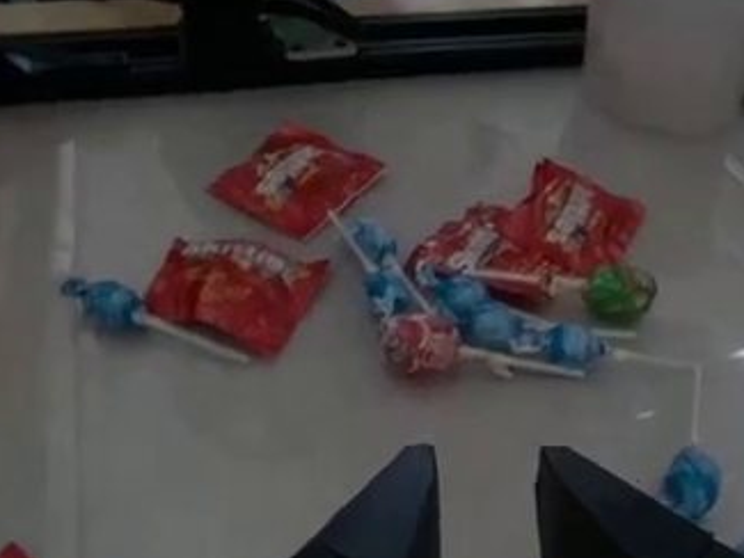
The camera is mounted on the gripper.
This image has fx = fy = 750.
If a divider is placed between the green sweet and the small red candy seen at (x=420, y=335), on which side of it in the image does the small red candy seen at (x=420, y=335) end up, left or right? Answer: Left
Which side edge of the image does the red packet seen at (x=230, y=287) manage to be nearer to than the small red candy seen at (x=420, y=335), right or left? Answer: Left
If I drag the green sweet straight away from the blue-wrapped lollipop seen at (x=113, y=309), which way does it move in the image, left or right? Answer: Right
To crop away whatever lies beyond the blue-wrapped lollipop, on the side opposite the red packet seen at (x=230, y=287), which edge of the image would you trim, left or right? Answer: Left
